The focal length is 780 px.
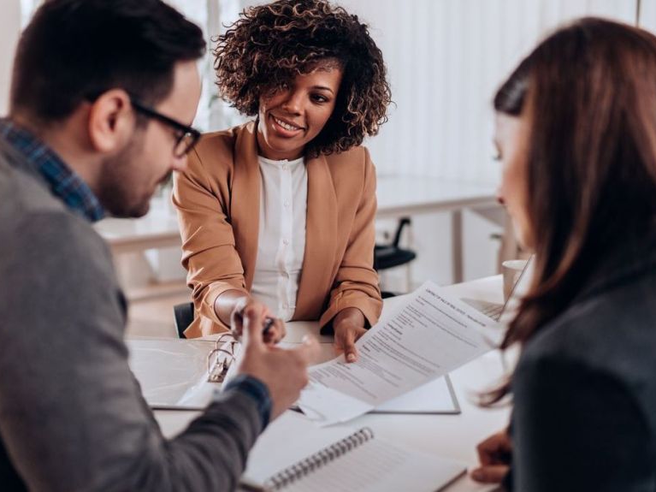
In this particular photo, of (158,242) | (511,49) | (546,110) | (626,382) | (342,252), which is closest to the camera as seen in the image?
(626,382)

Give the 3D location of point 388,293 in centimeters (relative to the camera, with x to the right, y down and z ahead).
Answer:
(20, 16, 260)

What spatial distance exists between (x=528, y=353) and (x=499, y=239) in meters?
3.45

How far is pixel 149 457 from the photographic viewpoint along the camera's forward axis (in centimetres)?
78

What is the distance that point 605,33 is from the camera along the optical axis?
838 millimetres

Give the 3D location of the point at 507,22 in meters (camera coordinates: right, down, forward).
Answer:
(0.89, -1.10, 3.92)

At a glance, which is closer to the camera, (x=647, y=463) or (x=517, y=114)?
(x=647, y=463)

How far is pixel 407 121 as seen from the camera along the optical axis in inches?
177

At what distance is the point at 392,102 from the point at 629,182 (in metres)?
1.44

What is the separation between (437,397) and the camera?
133 cm

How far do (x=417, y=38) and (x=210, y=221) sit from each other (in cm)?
285

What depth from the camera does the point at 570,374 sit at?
0.69 metres

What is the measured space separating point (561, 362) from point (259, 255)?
51.4 inches

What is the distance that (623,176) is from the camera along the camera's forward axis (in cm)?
78

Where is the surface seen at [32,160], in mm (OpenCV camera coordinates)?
(-321, -93, 841)

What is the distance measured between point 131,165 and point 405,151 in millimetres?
3713

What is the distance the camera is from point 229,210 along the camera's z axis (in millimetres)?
1903

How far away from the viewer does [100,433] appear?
2.37ft

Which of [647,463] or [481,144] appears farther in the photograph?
[481,144]

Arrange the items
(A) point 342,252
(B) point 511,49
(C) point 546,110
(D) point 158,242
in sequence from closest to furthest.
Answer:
1. (C) point 546,110
2. (A) point 342,252
3. (D) point 158,242
4. (B) point 511,49

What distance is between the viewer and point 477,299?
198cm

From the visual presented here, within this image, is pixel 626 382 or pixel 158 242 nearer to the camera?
pixel 626 382

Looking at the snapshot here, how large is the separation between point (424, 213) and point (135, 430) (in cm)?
293
